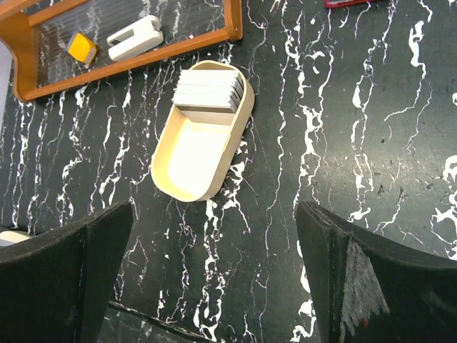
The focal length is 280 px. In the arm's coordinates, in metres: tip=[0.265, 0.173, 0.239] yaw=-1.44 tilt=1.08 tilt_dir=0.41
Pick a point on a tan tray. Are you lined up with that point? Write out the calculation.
Tan tray: pixel (194, 153)
Spot straight below the gripper: (300, 208)
Error right in the image ≈ -0.151 m
Error up in the image ≈ 0.081 m
Image right, in the arm's axes = (cos(yaw), sin(yaw)) = (cos(-1.44), sin(-1.44)) = (0.130, -0.991)
Image up, in the arm's axes = (-sin(yaw), cos(yaw)) = (0.991, 0.130)
Move = error right × image right + error up × image up = -0.151 × (0.130, -0.991) + 0.081 × (0.991, 0.130) = (0.061, 0.160) m
Goal = tip + move = (0.265, 0.173) + (0.061, 0.160) = (0.326, 0.333) m
Distance to move = √(0.061² + 0.160²) = 0.171 m
Lined up (within 0.02 m)? 0.171 ≥ 0.02, so no
